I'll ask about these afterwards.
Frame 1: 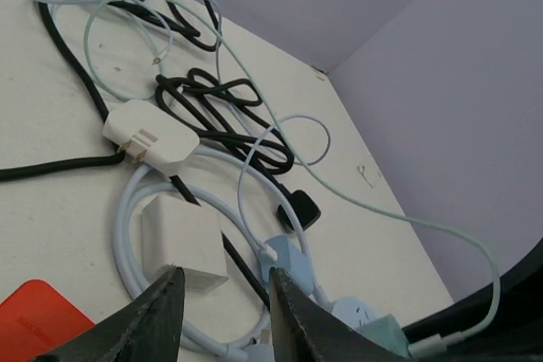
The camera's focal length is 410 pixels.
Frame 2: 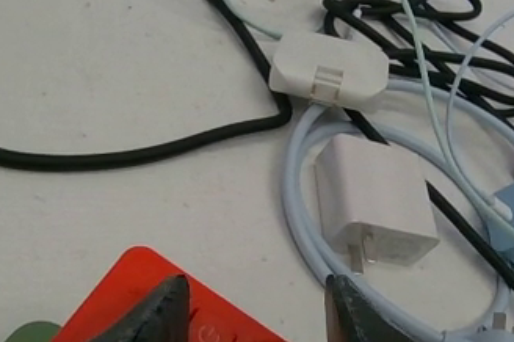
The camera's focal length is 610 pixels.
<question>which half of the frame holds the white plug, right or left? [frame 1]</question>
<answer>Left</answer>
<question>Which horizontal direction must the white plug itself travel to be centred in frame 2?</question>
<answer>Left</answer>
